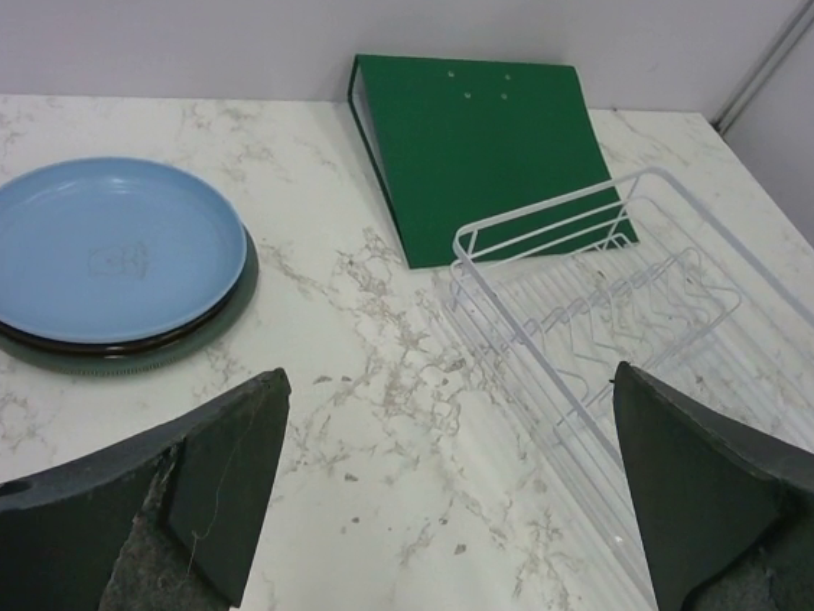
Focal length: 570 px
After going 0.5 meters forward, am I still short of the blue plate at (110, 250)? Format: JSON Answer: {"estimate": false}
